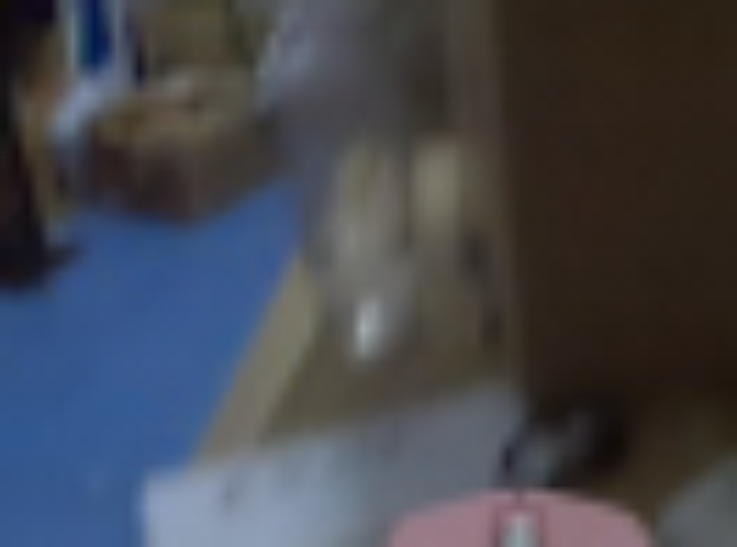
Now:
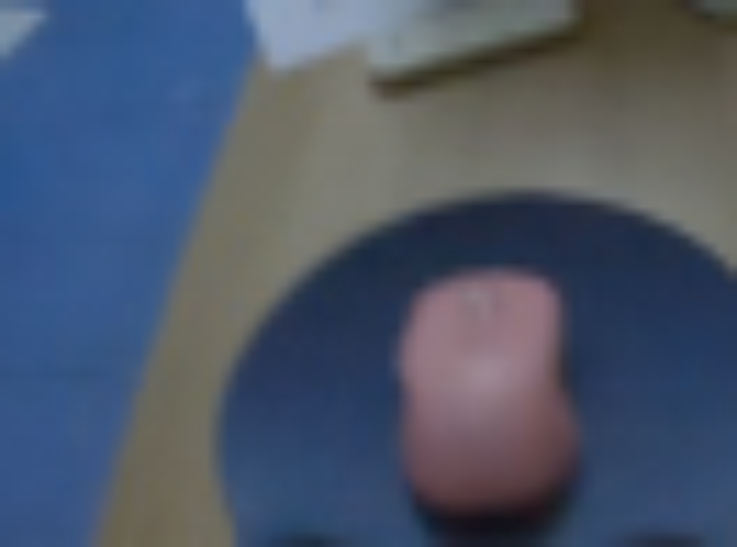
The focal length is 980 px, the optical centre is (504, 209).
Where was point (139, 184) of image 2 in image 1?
out of view
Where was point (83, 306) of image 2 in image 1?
out of view
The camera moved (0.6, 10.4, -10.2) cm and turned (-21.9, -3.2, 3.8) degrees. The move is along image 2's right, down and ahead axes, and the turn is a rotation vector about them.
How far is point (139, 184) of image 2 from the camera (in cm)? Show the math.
In image 1: out of view, so can't triangulate
Estimated depth ≈ 164.7 cm
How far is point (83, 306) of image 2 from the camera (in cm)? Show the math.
In image 1: out of view, so can't triangulate
Estimated depth ≈ 144.8 cm
